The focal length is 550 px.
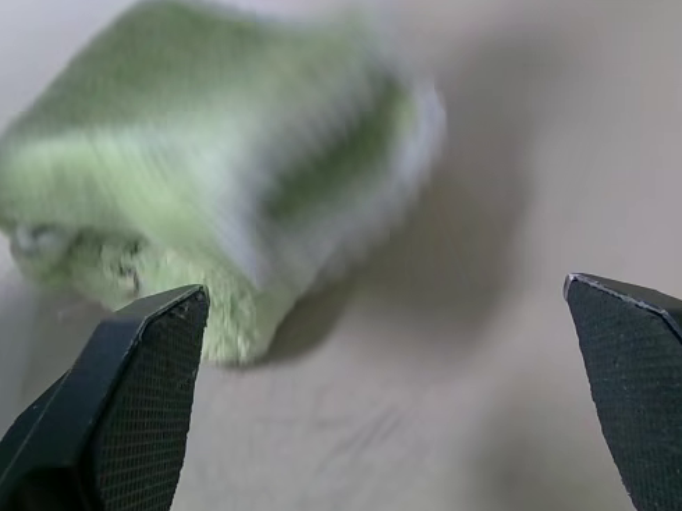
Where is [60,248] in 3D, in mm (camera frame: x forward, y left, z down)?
(198, 101, -3)

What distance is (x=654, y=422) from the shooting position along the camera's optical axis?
75 mm

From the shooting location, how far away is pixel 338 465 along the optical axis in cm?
13.8

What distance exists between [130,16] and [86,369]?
205 millimetres

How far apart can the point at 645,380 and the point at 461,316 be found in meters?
0.07

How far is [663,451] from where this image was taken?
73mm

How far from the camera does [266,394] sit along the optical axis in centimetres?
15.7

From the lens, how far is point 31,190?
0.18 m

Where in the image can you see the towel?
(208, 171)

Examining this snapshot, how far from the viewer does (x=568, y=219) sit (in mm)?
164

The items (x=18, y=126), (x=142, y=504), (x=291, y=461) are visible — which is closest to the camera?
(x=142, y=504)

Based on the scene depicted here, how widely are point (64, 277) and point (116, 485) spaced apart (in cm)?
16.5

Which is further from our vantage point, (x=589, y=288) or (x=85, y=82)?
(x=85, y=82)

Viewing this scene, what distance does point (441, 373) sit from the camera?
14.2cm

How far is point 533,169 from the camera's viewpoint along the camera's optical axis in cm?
18.2

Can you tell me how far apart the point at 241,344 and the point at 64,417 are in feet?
0.34

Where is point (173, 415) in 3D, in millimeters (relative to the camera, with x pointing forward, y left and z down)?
(82, 25, 24)

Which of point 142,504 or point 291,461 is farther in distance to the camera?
point 291,461
